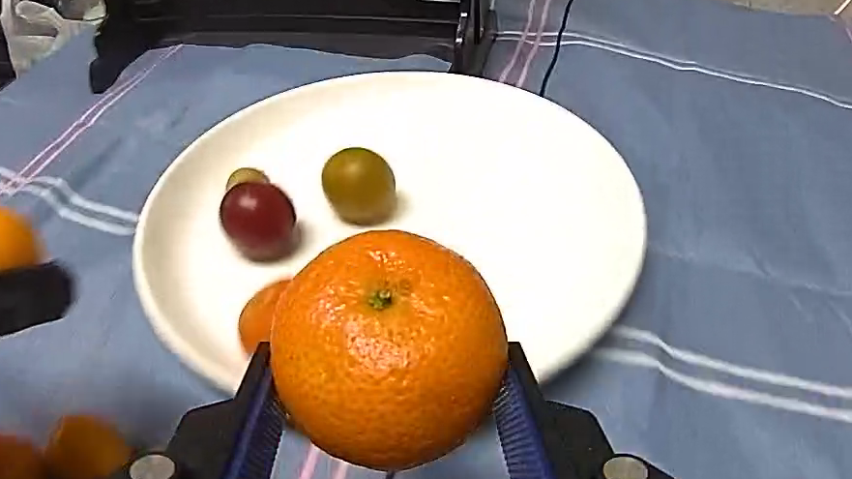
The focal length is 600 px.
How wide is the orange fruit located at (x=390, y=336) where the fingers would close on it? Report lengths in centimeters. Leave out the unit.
4.4
